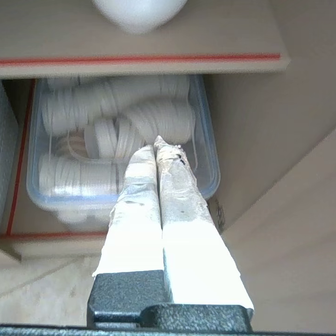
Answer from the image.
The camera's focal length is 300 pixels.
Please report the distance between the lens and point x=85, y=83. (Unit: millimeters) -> 563 mm
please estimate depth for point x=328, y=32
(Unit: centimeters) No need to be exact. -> 27 cm
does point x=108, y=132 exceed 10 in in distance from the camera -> yes
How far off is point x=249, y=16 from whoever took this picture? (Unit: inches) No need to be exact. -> 14 in
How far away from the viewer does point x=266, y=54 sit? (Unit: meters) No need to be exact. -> 0.33 m
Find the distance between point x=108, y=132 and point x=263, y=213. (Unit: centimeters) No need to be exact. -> 27 cm
